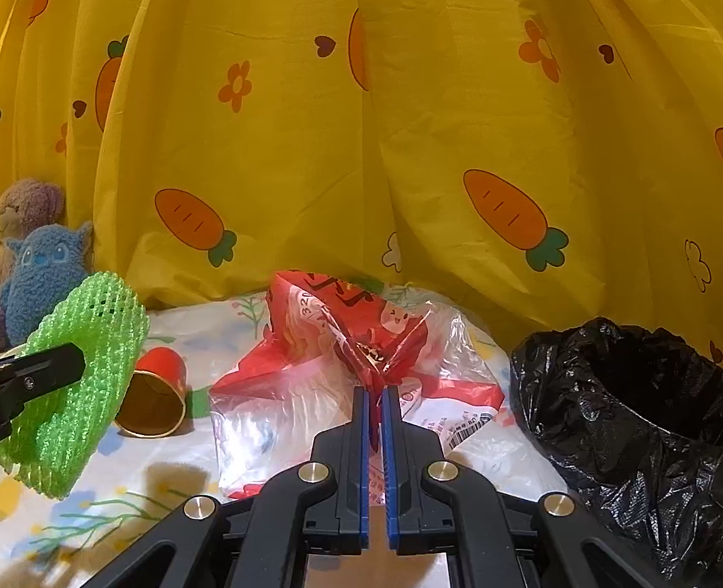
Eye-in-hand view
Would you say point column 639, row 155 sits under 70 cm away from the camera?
Yes
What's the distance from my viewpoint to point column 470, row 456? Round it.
26 cm
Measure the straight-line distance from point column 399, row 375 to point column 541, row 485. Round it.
17 cm
